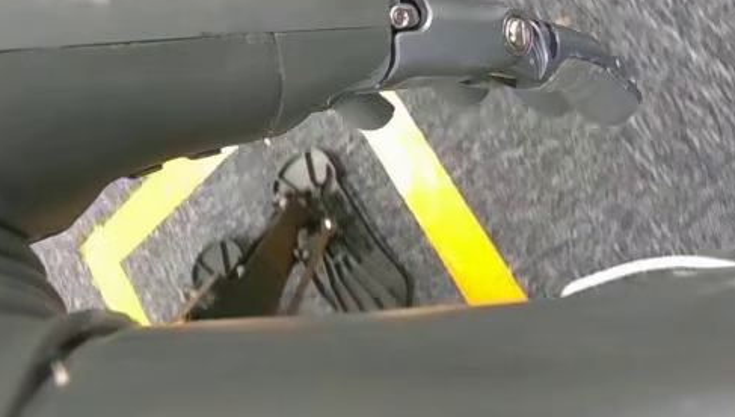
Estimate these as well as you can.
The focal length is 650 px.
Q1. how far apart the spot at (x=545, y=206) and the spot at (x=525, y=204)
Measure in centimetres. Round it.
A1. approx 2 centimetres

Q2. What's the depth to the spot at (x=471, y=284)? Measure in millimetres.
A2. The camera is 688 millimetres from the spot at (x=471, y=284).

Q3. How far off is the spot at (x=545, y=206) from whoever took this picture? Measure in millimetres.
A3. The depth is 644 millimetres.

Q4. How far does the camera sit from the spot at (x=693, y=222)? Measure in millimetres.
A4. It's 575 millimetres away.

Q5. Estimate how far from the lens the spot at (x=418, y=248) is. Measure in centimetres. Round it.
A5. 71 centimetres from the camera.

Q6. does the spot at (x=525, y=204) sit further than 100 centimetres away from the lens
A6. no

